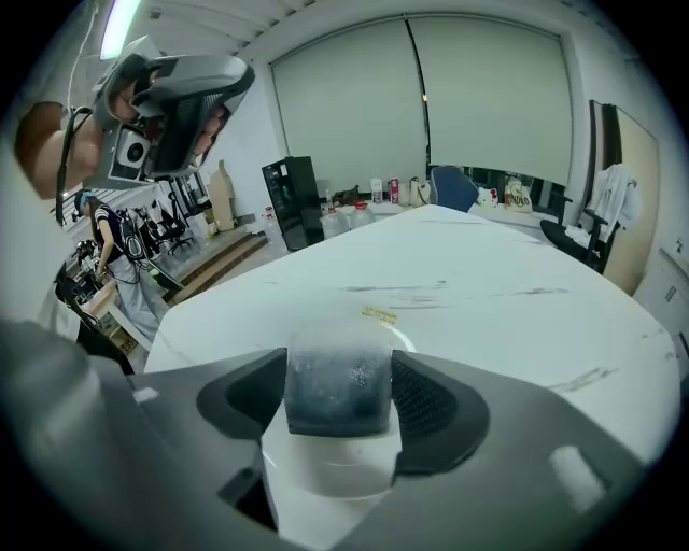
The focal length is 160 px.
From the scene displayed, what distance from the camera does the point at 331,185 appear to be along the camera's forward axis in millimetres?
2118

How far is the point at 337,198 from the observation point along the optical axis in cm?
205.8

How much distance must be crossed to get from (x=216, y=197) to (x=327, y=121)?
266.9 centimetres

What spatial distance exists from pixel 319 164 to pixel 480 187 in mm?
2046

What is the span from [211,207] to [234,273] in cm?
256.2

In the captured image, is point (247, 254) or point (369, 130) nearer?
point (369, 130)

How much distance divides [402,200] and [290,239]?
1.431 m

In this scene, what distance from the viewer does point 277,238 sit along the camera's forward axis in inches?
83.78

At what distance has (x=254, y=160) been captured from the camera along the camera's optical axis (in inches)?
82.56

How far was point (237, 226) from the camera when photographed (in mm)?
2992

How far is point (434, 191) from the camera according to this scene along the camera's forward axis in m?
0.867

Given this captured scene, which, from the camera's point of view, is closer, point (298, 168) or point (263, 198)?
point (298, 168)

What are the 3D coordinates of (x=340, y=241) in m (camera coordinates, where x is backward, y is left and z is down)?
(-0.316, 0.001, -0.060)

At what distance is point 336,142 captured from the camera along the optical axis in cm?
173.3

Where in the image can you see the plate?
(322, 478)

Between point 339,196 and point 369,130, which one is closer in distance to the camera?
point 369,130

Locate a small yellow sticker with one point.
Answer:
(377, 315)

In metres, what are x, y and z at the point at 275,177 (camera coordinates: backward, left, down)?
(-1.529, 0.705, -1.016)

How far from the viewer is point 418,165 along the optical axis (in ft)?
5.204
